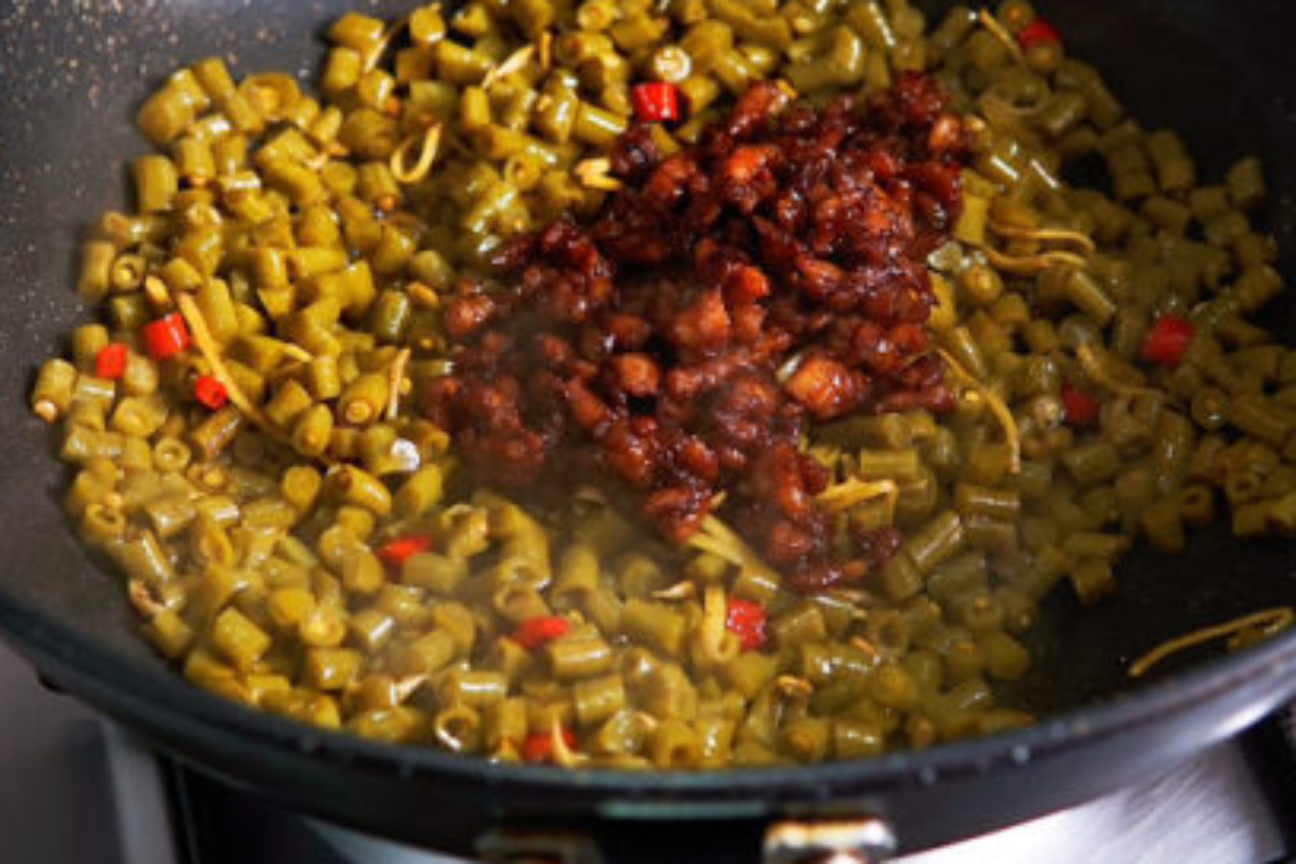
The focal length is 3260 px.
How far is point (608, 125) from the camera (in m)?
0.540
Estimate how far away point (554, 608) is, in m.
0.483
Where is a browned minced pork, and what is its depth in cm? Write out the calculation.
Position in the image: (719, 322)
Endpoints: (484, 474), (967, 150)
Size in the image = sqrt((967 - 484)**2 + (474 - 150)**2) = 582 px
Real size ~ 9.0 cm
Depth = focal length * real size / size in the image = 3260 * 9.0 / 582 = 50.4 cm
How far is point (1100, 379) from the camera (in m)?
0.513
